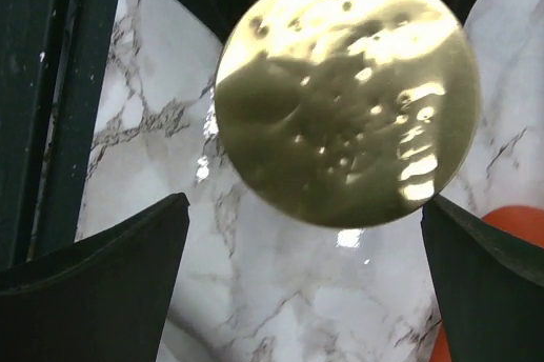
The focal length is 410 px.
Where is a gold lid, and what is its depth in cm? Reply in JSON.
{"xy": [348, 94], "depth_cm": 12.4}
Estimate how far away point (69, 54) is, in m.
0.199
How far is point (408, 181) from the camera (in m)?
0.128
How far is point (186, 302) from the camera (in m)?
0.221
